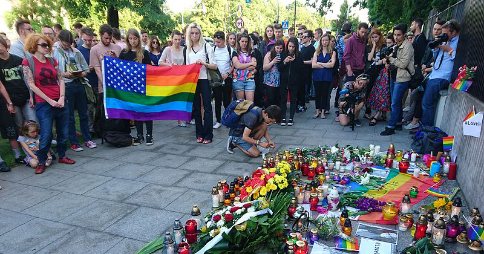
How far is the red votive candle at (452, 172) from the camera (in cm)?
452.3
